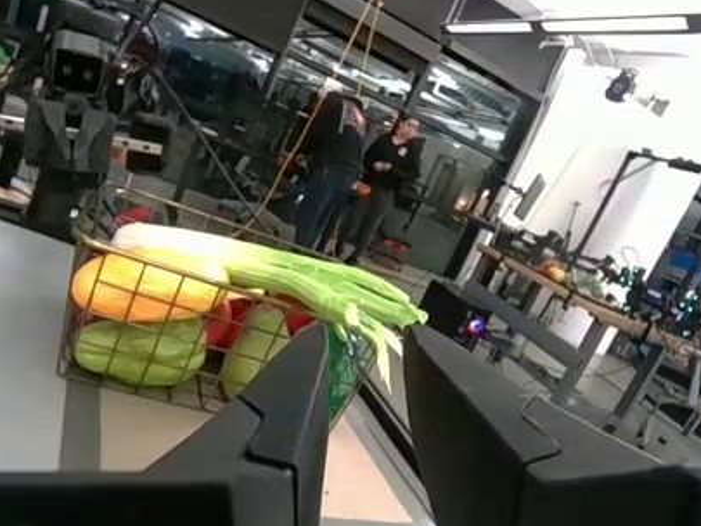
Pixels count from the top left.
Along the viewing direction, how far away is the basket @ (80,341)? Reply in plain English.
The distance from the camera to the basket @ (80,341) is 42 centimeters.

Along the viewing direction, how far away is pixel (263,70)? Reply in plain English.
The distance from the camera to pixel (263,70) is 412 centimeters.

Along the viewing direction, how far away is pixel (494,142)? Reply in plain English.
The distance from the camera to pixel (494,142) is 514 centimeters.

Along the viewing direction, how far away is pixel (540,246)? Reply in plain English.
The distance from the camera to pixel (540,246) is 370 centimeters.

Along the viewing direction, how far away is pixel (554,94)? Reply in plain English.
The distance from the camera to pixel (554,94) is 499 centimeters.

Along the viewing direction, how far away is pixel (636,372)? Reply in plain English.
The distance from the camera to pixel (636,372) is 342 centimeters.

